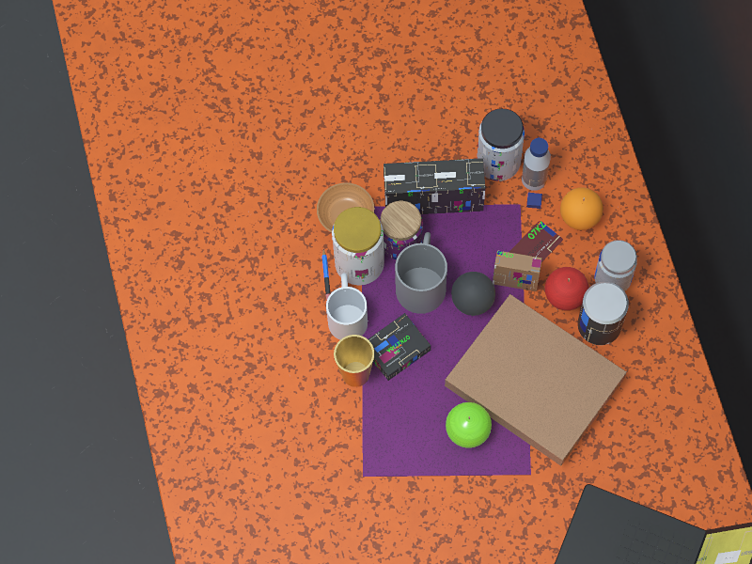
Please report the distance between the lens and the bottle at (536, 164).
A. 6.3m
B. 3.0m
B
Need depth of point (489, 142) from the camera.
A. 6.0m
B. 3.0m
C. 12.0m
B
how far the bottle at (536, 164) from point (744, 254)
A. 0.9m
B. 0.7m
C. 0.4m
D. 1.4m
C
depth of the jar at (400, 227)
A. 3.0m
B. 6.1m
A
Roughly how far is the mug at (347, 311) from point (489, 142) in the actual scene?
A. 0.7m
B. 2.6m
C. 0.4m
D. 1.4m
C
